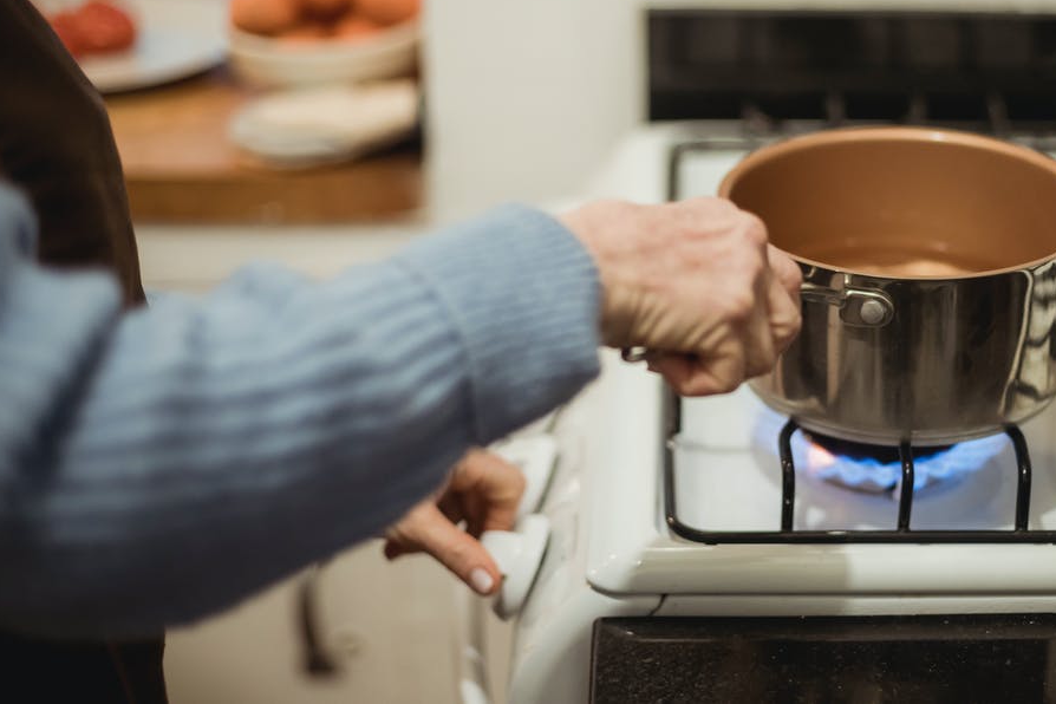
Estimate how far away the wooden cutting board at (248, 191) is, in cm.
110.5
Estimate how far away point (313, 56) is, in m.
1.228
